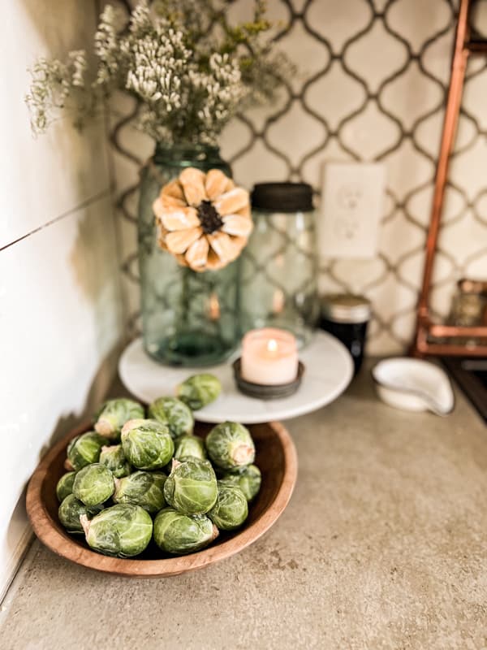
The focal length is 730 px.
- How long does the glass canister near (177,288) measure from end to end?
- I'd say 255 mm.
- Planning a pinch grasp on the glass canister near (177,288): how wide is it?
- The glass canister near (177,288): about 114 mm.
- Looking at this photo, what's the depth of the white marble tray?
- It's roughly 780 mm from the lens.
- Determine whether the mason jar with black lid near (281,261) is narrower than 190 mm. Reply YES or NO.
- YES.
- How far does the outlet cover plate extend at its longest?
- around 119 mm
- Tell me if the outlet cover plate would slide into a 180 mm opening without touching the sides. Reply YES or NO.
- YES.
